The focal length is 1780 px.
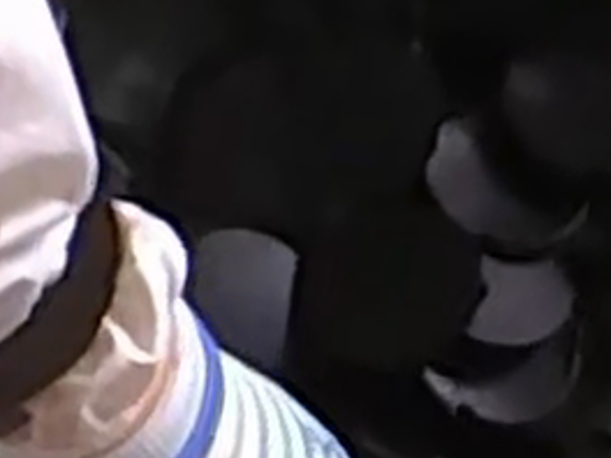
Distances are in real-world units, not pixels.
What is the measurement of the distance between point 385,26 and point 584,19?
89mm

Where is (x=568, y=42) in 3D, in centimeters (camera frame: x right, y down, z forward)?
(9.8, -6.9, 66.2)

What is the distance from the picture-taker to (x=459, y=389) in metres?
0.61

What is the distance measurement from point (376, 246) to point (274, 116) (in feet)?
0.23

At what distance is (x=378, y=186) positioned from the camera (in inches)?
25.47

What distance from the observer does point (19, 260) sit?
36.7 cm

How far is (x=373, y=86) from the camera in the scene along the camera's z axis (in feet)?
2.04

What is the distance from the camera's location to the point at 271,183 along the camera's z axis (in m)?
0.64

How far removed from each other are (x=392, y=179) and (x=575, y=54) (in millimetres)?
84

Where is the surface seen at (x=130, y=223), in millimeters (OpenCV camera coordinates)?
(-40, -1, 410)

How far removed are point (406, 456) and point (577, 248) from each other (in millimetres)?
96

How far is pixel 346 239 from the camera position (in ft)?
2.16

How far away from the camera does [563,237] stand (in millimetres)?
623

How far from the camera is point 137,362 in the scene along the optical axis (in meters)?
0.40

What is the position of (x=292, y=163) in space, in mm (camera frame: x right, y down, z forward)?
(-5, -23, 635)

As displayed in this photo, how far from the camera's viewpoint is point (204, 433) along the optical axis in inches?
17.09
